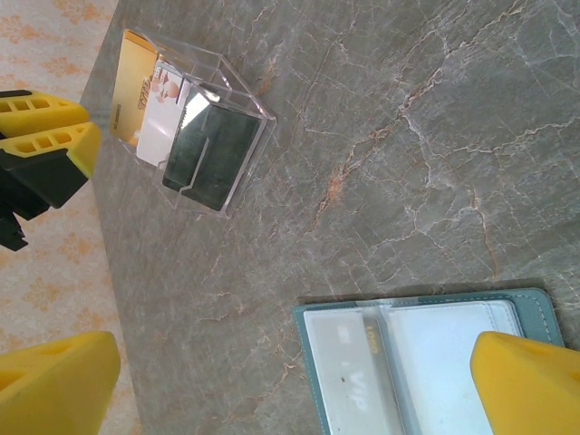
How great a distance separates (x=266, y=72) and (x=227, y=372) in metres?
0.280

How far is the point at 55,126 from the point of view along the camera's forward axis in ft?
0.877

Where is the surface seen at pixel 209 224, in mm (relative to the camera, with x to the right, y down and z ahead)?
(-81, 9, 343)

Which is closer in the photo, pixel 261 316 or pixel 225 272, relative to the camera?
pixel 261 316

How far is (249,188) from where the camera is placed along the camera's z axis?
289 mm

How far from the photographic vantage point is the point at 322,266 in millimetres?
239

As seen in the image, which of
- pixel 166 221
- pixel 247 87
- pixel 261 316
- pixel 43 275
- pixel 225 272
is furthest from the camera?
pixel 43 275

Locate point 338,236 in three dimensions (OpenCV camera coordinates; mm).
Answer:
(28, 14, 225)

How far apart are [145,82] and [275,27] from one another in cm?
11.0

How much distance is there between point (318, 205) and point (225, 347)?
19.6 cm

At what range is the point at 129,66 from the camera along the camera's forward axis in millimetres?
272

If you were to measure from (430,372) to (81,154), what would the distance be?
266mm

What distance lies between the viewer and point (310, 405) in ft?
0.865

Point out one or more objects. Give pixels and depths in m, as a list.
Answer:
- wallet [542, 301]: 0.143 m
- pale card [349, 377]: 0.219 m

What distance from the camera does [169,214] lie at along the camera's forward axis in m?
0.408

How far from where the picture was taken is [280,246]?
0.268m

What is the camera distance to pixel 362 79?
0.653 feet
